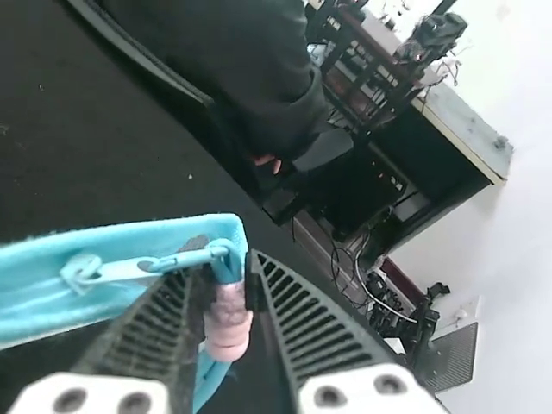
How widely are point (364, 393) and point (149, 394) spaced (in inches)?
1.61

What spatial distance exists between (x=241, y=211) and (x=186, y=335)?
0.326 metres

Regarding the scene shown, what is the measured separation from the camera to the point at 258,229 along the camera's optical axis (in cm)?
41.6

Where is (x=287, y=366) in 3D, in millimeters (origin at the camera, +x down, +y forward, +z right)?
(35, 85, 1)

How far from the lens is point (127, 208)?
0.353 metres

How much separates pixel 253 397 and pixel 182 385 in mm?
253

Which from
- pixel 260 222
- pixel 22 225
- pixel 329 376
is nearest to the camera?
pixel 329 376

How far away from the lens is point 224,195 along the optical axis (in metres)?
0.422

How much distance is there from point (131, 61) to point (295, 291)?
450 mm

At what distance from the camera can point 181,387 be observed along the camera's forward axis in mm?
84

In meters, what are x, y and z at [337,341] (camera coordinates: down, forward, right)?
(0.032, 0.092, 0.013)

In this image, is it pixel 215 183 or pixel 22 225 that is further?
pixel 215 183

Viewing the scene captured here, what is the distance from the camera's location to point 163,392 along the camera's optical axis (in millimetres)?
74

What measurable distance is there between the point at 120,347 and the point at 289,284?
0.047 meters

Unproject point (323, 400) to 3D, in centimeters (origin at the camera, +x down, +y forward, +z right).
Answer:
(3.8, 7.7, 0.8)

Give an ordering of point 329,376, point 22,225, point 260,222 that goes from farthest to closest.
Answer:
point 260,222, point 22,225, point 329,376

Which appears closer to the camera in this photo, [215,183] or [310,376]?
[310,376]

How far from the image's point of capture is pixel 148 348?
89 millimetres

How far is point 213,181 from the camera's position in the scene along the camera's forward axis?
42.6 cm

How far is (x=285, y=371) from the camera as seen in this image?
0.278ft

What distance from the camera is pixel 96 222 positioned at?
0.331 metres

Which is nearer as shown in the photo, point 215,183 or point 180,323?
point 180,323
